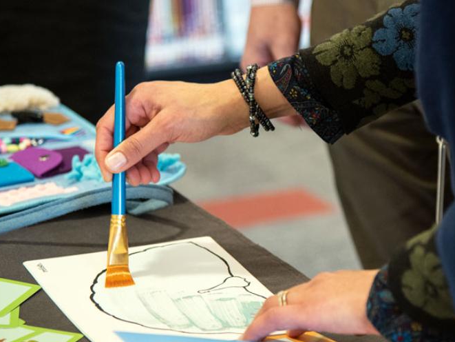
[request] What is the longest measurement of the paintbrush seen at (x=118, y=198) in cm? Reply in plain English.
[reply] I'd guess 20.9 cm.
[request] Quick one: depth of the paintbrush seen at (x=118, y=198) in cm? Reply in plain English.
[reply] It's roughly 116.9 cm from the lens.
